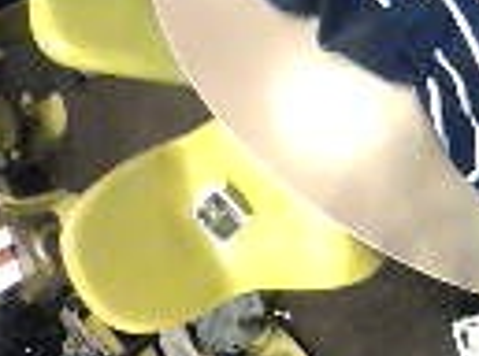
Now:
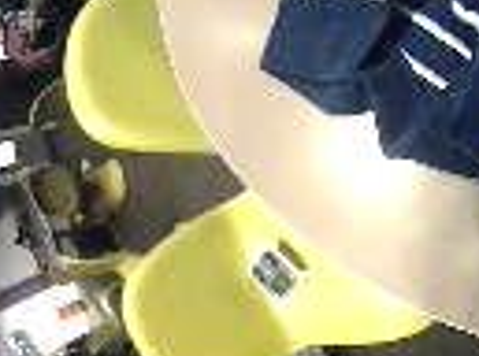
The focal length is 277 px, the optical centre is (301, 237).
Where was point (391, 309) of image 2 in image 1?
[332, 258]
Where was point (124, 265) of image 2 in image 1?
[61, 204]
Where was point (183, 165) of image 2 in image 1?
[129, 101]
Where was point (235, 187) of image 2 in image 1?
[186, 124]
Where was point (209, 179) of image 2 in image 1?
[157, 117]
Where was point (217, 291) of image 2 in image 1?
[159, 230]
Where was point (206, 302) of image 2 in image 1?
[148, 241]
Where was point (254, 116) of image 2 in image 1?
[228, 40]
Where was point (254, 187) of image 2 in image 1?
[218, 112]
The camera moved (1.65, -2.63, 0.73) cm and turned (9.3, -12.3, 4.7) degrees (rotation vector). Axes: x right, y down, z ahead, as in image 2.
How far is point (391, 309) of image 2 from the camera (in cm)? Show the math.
Match in image 1: (332, 258)
Lens distortion: small
Corrected for the turn = (332, 258) rotated by (-9.3, 12.3, -4.7) degrees = (400, 301)
Parallax in x = 400 − 391 = 9 px, too small to triangulate
Estimated depth ≈ 61.3 cm
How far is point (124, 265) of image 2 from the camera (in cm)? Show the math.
Match in image 1: (61, 204)
Lens distortion: too large to triangulate
Estimated depth ≈ 148.3 cm
